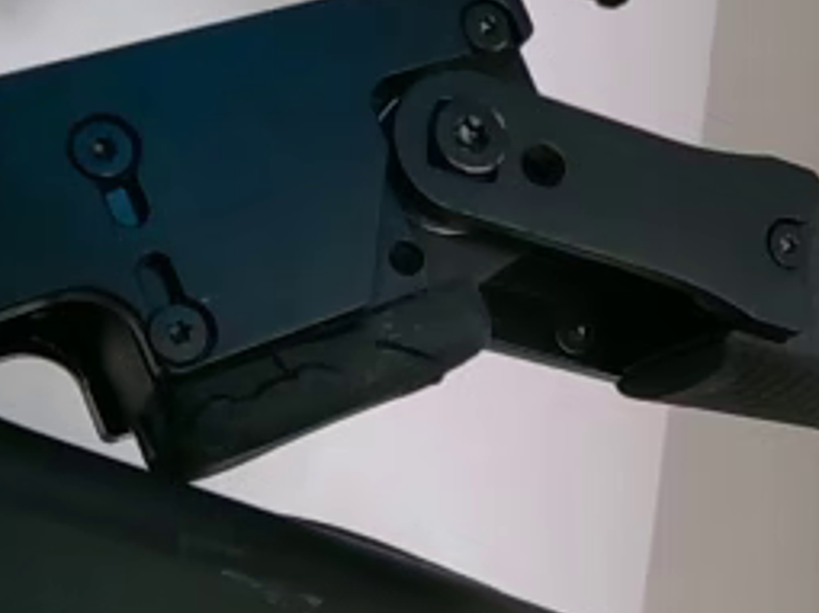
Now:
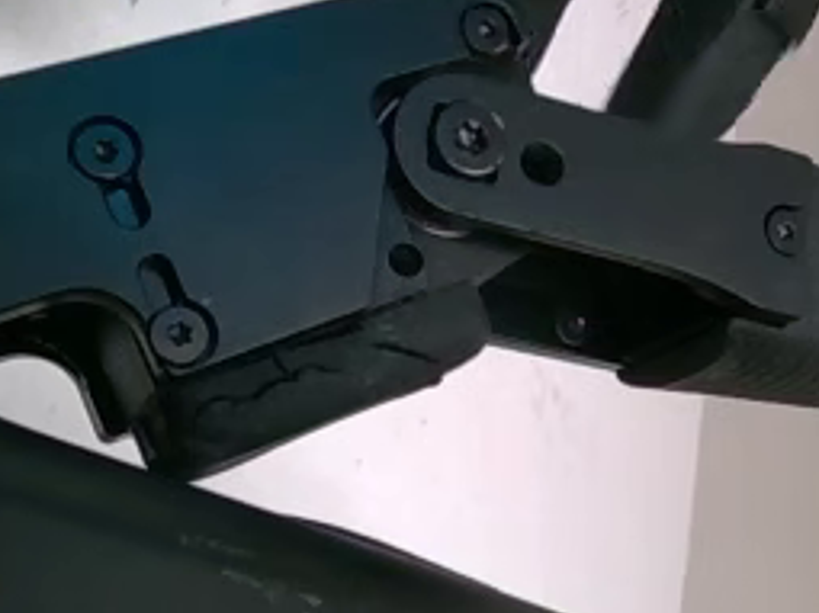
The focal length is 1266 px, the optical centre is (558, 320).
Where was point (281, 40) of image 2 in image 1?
on the gripper
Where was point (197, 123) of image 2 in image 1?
on the gripper
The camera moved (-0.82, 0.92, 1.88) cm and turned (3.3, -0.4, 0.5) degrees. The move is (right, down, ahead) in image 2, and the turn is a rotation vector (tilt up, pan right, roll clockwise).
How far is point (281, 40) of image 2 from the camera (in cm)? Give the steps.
Same point in image 1: it moves with the camera, so can't triangulate
Estimated depth ≈ 8.3 cm
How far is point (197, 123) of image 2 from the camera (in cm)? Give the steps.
Same point in image 1: it moves with the camera, so can't triangulate
Estimated depth ≈ 8.0 cm
